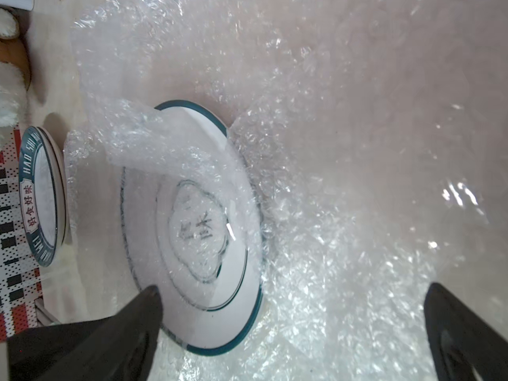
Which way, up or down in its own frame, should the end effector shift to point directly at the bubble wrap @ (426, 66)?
Up.
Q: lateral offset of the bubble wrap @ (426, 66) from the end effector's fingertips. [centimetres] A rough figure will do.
6 cm to the right.
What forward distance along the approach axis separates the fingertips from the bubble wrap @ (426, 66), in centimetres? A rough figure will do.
About 6 cm.
